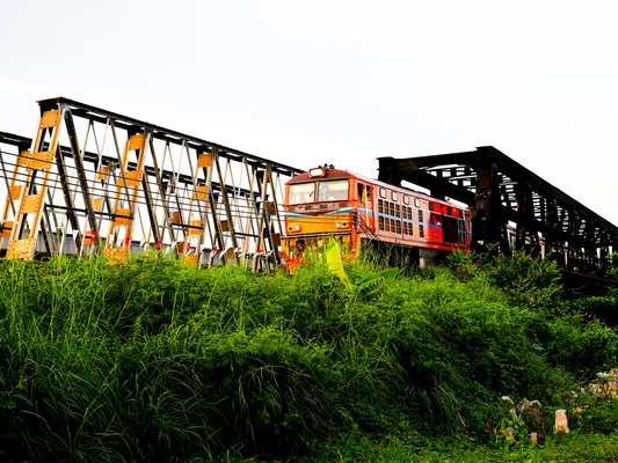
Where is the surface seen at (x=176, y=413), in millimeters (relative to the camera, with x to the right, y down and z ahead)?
(-1179, 1629, 6133)

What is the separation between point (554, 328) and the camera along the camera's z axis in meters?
14.7

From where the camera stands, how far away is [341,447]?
22.7 ft

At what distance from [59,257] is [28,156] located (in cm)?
739

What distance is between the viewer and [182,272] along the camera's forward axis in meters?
8.53

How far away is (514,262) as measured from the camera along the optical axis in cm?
1986

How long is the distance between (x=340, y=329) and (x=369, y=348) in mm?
655

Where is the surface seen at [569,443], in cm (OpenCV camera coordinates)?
(330, 269, 861)

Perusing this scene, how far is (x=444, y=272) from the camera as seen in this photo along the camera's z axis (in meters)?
17.7

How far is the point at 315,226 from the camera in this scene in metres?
19.7

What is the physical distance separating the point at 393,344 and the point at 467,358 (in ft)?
6.98

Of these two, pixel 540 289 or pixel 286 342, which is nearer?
pixel 286 342

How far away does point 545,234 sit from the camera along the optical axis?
92.9ft

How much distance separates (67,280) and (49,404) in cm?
263

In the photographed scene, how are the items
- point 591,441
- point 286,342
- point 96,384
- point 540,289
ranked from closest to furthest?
point 96,384 < point 286,342 < point 591,441 < point 540,289

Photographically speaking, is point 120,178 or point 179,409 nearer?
point 179,409

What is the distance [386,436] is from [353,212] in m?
11.8

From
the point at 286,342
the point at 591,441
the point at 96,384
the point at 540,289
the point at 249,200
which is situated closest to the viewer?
the point at 96,384

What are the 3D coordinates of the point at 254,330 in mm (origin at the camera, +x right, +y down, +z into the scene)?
(-607, 1105, 7651)

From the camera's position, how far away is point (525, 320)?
45.8 ft

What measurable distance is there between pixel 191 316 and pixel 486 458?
3.65 m

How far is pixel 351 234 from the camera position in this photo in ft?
61.5

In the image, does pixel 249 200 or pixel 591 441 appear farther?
pixel 249 200
